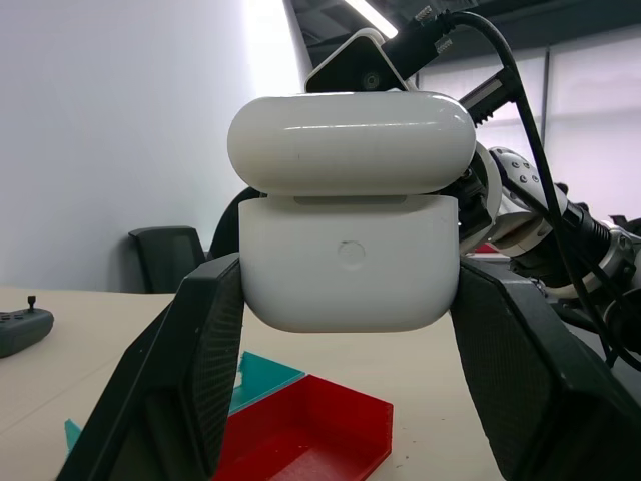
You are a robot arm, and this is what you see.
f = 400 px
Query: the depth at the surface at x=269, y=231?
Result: 8.7 cm.
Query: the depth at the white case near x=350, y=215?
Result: 8.6 cm.
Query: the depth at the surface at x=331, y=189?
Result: 8.3 cm.
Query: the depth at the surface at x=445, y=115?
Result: 7.5 cm.
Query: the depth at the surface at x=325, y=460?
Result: 25.9 cm.
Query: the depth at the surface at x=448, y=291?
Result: 8.5 cm.
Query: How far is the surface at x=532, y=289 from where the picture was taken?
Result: 7.1 cm.
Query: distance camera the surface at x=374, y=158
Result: 7.8 cm.
